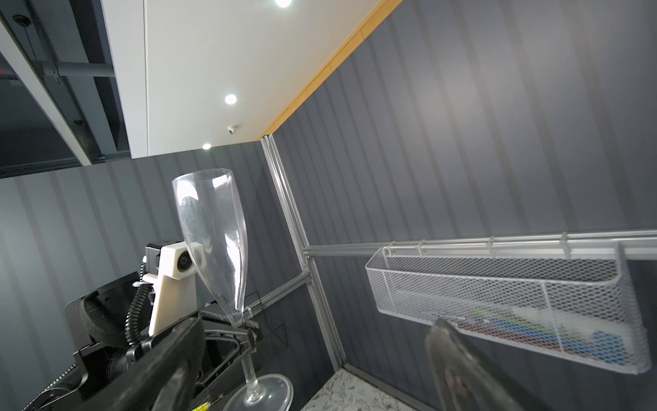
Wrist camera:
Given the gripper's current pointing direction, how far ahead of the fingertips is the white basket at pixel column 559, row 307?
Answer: 0.157 meters forward.
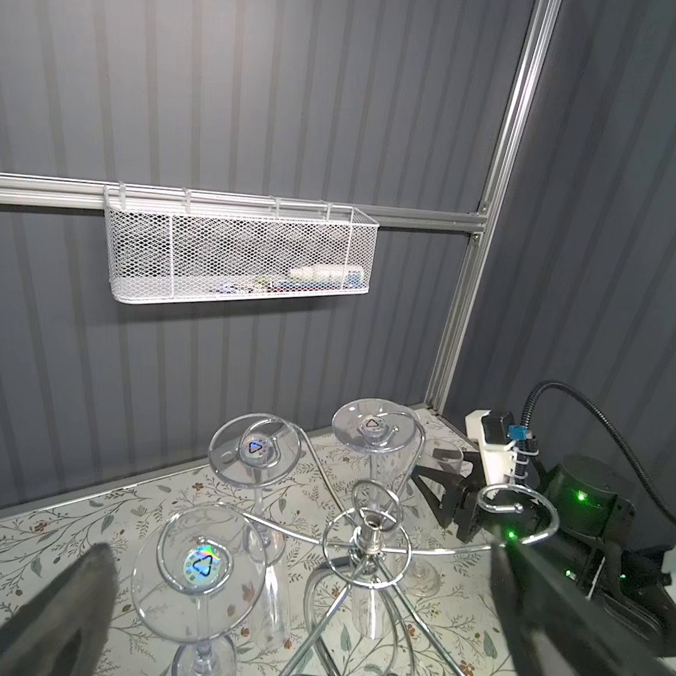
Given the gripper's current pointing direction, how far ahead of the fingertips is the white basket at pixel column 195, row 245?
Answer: 0.426 meters forward.
